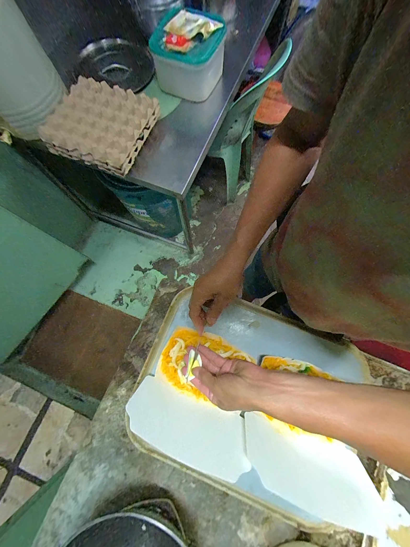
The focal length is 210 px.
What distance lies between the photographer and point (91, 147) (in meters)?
0.611

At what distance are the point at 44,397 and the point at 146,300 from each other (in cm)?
68.0

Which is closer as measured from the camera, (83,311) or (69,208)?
(69,208)

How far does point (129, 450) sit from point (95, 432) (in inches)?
3.06

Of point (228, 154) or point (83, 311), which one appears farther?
point (83, 311)

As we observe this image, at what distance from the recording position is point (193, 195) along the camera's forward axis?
1.305 m

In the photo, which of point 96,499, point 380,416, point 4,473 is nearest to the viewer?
point 380,416

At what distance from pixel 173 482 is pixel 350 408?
37.3 centimetres

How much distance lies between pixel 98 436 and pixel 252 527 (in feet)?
1.092

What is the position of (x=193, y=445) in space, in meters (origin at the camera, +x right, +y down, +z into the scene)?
(-0.017, 0.256, 0.307)

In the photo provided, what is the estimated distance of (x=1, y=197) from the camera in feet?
2.844

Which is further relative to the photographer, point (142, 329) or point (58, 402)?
point (58, 402)

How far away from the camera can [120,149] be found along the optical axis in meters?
0.625

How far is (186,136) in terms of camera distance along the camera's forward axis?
0.822 metres

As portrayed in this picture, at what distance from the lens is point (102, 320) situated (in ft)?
4.054

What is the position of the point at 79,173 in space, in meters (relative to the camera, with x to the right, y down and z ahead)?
(-0.517, -0.410, 0.842)

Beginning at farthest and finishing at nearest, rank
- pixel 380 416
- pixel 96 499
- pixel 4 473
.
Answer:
1. pixel 4 473
2. pixel 96 499
3. pixel 380 416

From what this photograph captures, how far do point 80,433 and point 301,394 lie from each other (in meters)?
1.135

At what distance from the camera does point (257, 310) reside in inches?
18.08

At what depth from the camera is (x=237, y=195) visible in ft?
4.679

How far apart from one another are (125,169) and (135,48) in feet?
2.043

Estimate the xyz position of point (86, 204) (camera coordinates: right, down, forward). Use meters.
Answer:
(-0.634, -0.370, 1.097)

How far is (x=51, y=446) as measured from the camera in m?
0.959
